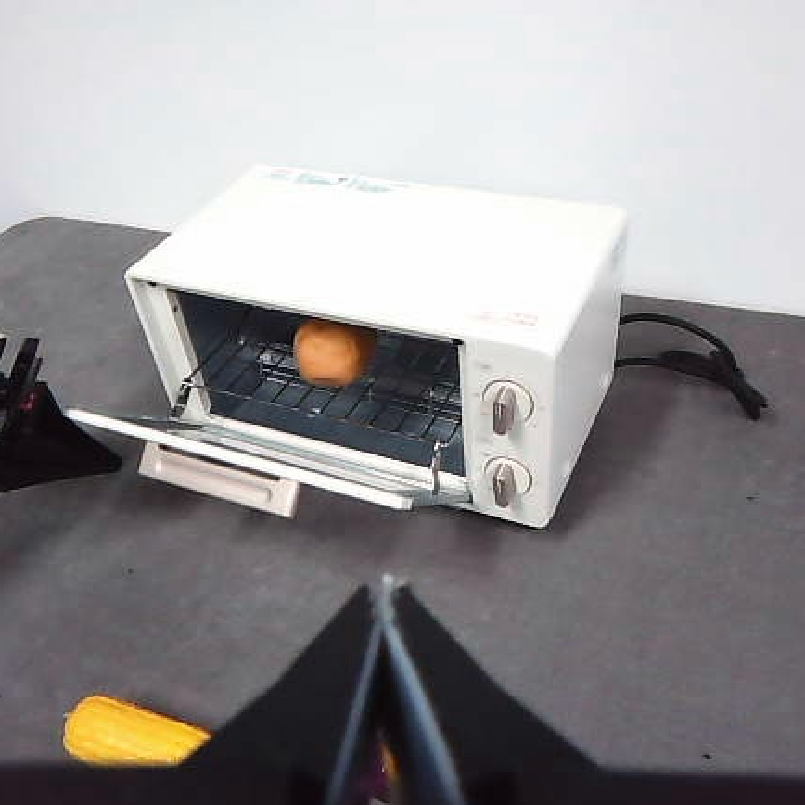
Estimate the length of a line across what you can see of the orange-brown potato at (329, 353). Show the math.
True size: about 5.9 cm
Edge pixels: (294, 347), (367, 361)
Apparent size = sqrt((367 - 294)^2 + (361 - 347)^2) = 74 px
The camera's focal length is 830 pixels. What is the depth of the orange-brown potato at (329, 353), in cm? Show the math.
Depth = focal length * true size / apparent size = 830 * 5.9 / 74 = 66.2 cm
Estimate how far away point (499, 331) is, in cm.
56.8
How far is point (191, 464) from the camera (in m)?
0.695
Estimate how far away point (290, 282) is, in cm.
63.6
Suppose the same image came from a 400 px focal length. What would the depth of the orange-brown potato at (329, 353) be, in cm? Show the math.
Depth = focal length * true size / apparent size = 400 * 5.9 / 74 = 31.9 cm
